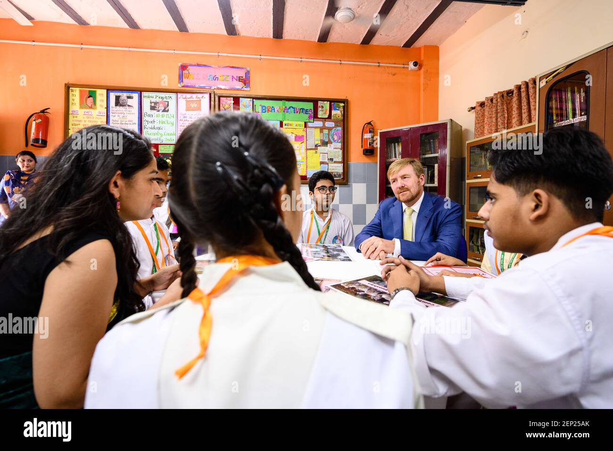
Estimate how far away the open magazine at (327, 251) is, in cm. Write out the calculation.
Opposite edges: (297, 245), (351, 260)
True span ≈ 38.7 cm
Span in the image = √((351 − 297)² + (260 − 245)²) = 56 px
Focal length ≈ 320 px
Distance = focal length × true span ÷ span in the image = 320 × 38.7 ÷ 56 = 221.1 cm
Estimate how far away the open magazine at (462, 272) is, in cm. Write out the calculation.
Opposite edges: (423, 270), (492, 274)
True span ≈ 34.4 cm
Span in the image = √((492 − 423)² + (274 − 270)²) = 69 px
Distance = focal length × true span ÷ span in the image = 320 × 34.4 ÷ 69 = 159.5 cm
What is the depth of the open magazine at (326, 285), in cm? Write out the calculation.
Opposite edges: (314, 279), (341, 280)
True span ≈ 11.9 cm
Span in the image = √((341 − 314)² + (280 − 279)²) = 27 px
Distance = focal length × true span ÷ span in the image = 320 × 11.9 ÷ 27 = 141.0 cm
